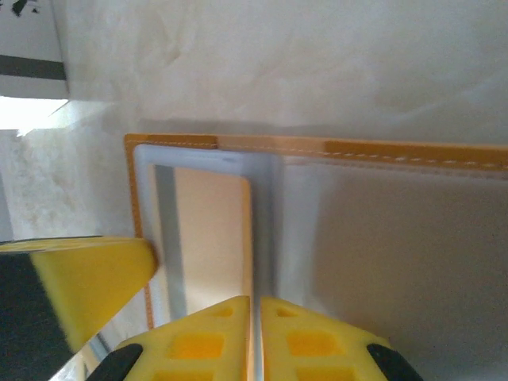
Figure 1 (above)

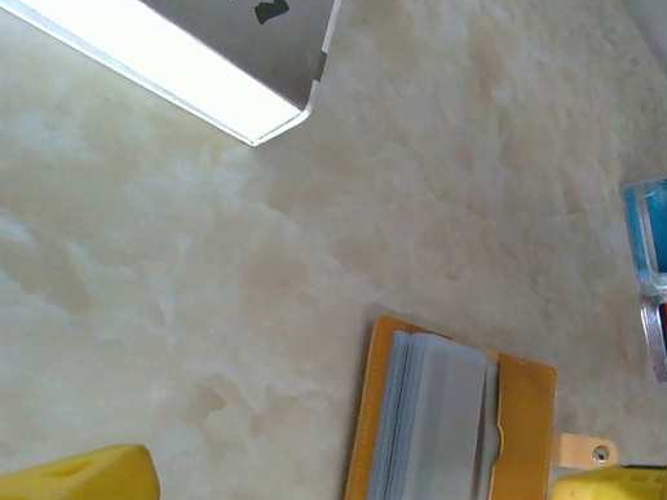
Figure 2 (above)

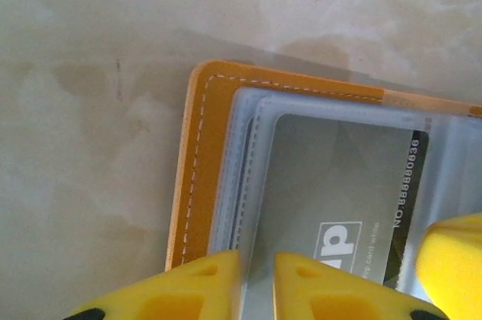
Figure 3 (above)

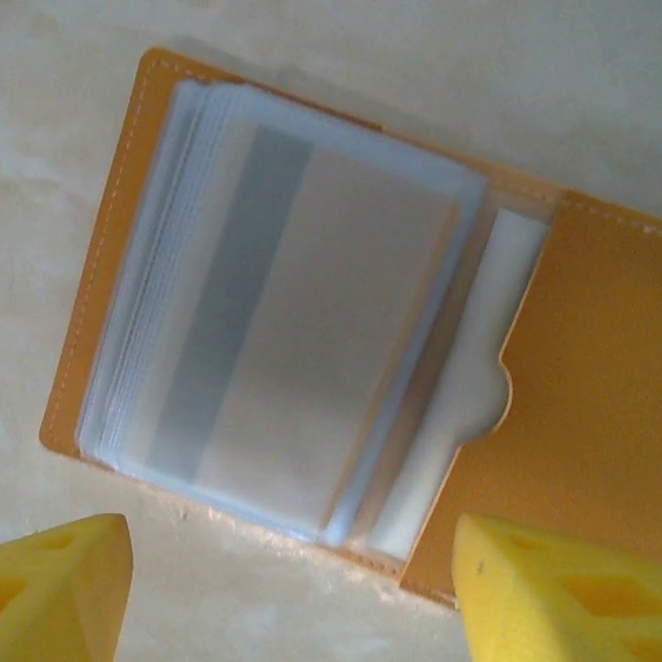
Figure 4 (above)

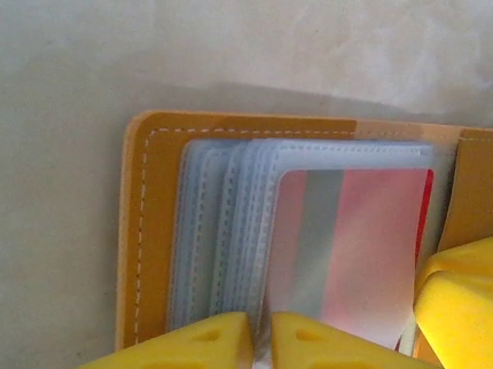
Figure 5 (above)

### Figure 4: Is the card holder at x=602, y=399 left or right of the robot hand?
right

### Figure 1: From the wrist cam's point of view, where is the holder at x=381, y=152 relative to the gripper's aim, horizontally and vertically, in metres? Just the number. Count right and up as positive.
+0.029, +0.049

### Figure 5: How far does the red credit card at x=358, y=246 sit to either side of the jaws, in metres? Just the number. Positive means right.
+0.023

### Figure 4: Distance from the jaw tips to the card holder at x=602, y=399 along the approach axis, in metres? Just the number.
0.035

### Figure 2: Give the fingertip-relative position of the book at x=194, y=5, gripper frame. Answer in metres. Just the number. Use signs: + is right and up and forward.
-0.062, +0.081, +0.095

